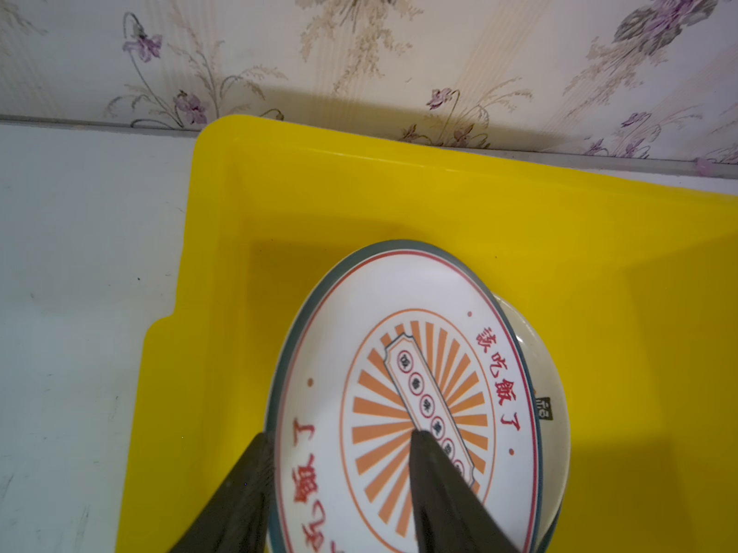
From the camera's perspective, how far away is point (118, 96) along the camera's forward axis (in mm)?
202

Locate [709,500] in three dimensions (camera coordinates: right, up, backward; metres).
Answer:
(0.247, -0.153, -0.248)

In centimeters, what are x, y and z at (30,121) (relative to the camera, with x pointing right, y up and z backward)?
(-24.0, 10.3, -19.9)

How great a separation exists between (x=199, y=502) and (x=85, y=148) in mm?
222

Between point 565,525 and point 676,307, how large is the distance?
0.605 feet

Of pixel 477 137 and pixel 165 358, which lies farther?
pixel 477 137

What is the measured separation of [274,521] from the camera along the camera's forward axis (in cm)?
11.9

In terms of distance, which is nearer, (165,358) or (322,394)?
(165,358)

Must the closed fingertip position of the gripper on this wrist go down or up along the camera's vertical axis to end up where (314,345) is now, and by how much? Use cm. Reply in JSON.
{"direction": "up", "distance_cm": 1.9}

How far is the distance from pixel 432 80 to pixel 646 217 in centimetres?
17.5

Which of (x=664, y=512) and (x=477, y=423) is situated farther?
(x=664, y=512)

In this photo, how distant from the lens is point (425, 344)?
0.597 ft

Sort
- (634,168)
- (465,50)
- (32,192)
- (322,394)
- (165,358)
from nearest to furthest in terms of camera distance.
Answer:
(165,358) < (322,394) < (32,192) < (465,50) < (634,168)

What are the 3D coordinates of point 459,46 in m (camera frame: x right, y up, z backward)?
(0.065, 0.158, -0.231)

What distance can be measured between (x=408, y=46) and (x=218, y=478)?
26.6 cm

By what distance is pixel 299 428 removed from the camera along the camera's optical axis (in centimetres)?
13.3

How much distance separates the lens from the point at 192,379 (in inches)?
3.78

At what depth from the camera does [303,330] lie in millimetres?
142

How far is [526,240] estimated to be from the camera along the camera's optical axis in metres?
0.24

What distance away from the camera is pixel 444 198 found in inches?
7.15

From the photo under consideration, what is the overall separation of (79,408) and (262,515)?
0.15 m

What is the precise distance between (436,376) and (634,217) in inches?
6.55

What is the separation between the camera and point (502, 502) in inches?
7.16

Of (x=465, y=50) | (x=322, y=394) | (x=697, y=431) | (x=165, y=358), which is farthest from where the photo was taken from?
(x=697, y=431)

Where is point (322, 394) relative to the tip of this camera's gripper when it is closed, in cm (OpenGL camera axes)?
(-1.4, -0.1, -4.9)

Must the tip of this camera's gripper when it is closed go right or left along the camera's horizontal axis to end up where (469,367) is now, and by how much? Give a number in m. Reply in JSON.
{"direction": "right", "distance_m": 0.067}

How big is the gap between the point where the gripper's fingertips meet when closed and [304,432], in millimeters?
47
